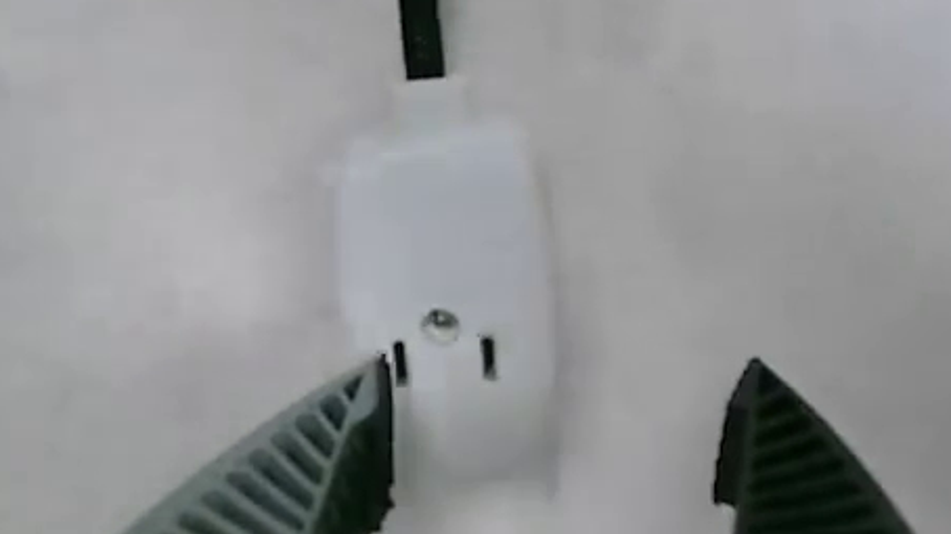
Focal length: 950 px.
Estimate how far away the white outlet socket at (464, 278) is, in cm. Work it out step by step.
Physical size ≈ 3.2 cm
Endpoints: (340, 293), (552, 268)
Size in the image = √((552 - 340)² + (293 - 268)²) = 213 px
Distance = focal length × physical size / size in the image = 950 × 3.2 / 213 = 14.3 cm
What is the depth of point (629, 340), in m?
0.14
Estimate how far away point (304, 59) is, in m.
0.13
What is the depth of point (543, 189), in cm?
13.6
